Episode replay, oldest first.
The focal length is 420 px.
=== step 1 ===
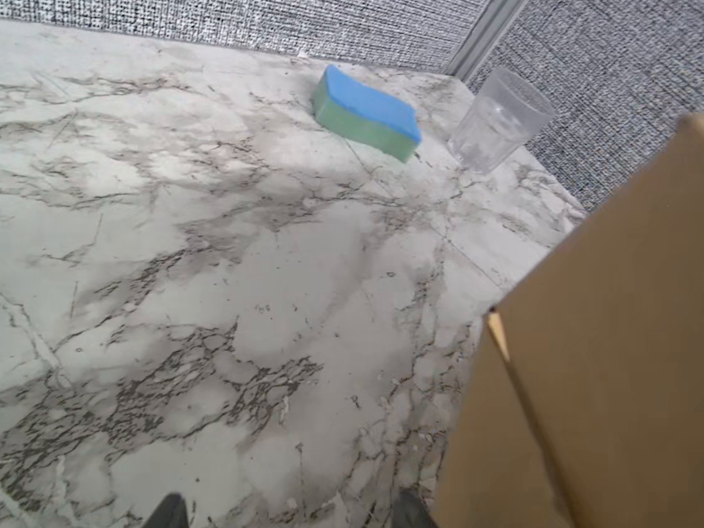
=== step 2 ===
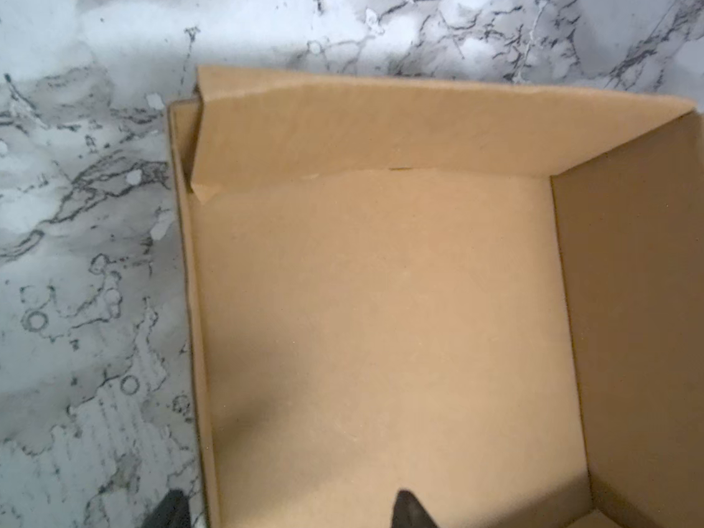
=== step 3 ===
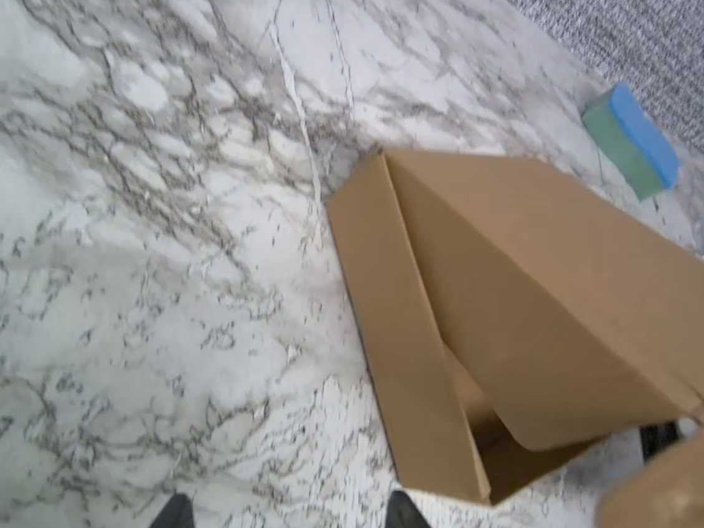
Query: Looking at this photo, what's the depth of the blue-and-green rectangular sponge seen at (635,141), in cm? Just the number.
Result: 48.8
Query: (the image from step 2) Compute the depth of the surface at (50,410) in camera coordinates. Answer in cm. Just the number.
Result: 10.4
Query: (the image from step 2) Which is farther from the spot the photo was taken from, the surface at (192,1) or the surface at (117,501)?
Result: surface at (192,1)
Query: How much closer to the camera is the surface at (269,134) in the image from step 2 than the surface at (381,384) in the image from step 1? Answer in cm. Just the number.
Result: 16.6
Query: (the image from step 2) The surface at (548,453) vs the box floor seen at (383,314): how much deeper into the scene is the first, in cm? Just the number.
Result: 2.6
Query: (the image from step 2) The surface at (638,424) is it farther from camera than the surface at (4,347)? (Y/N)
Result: Y
